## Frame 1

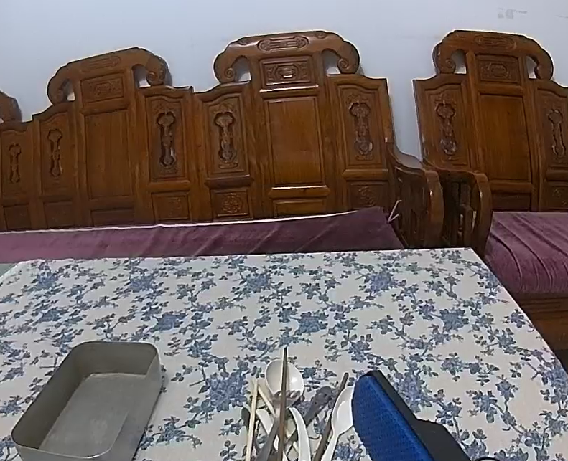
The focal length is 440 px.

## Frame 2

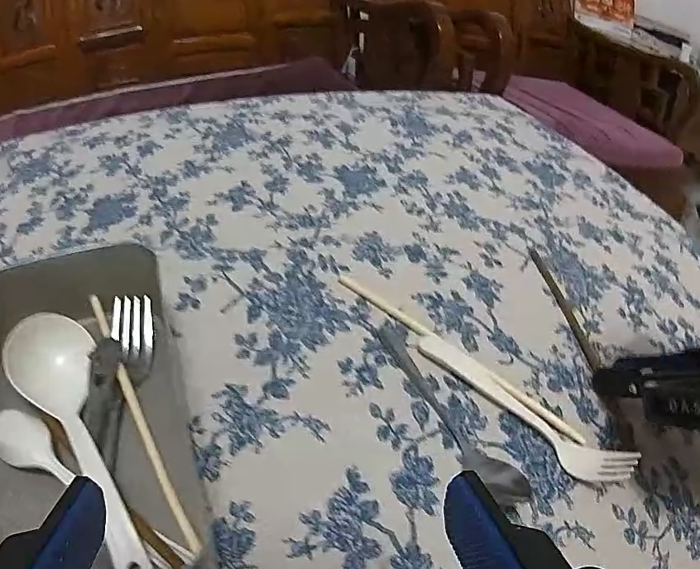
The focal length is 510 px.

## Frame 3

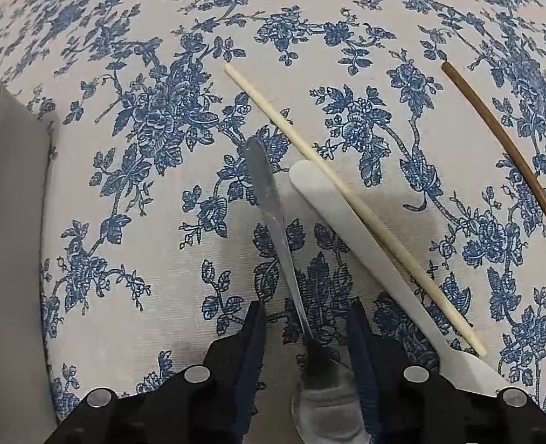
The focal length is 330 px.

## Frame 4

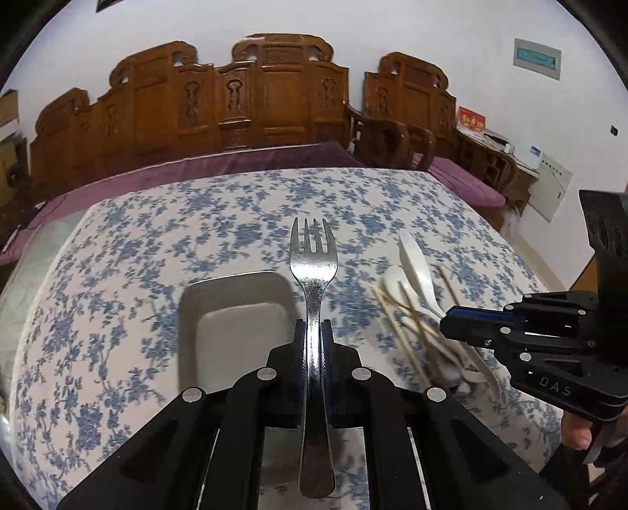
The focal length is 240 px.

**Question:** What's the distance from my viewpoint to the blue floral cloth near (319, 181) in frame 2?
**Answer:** 47.5 centimetres

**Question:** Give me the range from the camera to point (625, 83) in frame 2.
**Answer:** 127.7 centimetres

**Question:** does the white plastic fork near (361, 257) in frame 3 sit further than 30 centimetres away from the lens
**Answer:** No

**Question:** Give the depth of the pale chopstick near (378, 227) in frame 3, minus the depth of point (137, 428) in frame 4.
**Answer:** -2.3 centimetres

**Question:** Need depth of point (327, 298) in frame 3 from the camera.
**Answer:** 12.9 centimetres

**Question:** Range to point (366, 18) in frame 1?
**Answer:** 147.2 centimetres

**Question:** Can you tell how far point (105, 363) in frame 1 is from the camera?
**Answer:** 54.7 centimetres

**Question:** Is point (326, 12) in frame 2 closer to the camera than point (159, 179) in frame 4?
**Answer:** No

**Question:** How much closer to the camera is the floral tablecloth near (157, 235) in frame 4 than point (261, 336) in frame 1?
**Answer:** 26.9 centimetres

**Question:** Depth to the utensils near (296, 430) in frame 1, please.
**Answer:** 44.5 centimetres

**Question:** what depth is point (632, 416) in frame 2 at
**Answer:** 27.9 centimetres

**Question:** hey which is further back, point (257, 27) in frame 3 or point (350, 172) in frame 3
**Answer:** Point (257, 27) in frame 3

